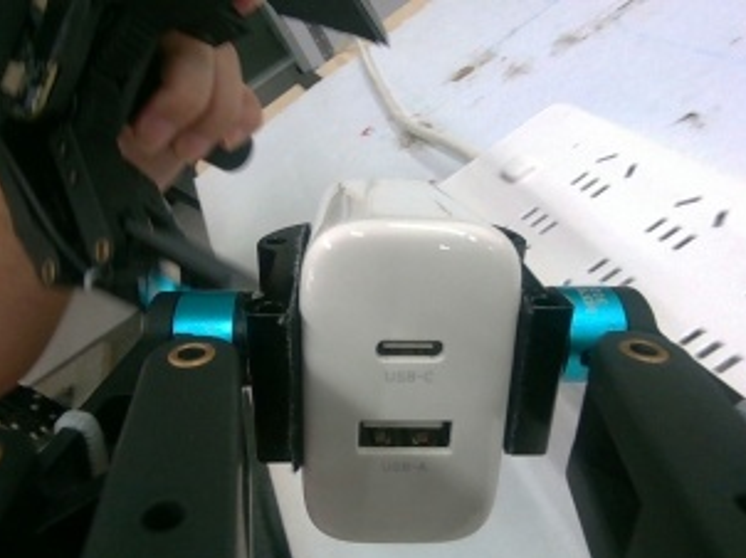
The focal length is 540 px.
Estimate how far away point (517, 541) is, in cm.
18.0
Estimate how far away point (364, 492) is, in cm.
9.4
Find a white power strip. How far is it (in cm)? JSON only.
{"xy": [628, 216], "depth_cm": 20.2}
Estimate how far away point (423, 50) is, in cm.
42.8
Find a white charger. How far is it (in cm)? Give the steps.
Position in the image: (411, 275)
Endpoints: (305, 361), (510, 361)
Apparent size = 510 - 305 = 205 px
Actual size ≈ 3.4 cm
Distance from the camera = focal length * actual size / apparent size = 540 * 3.4 / 205 = 9.0 cm
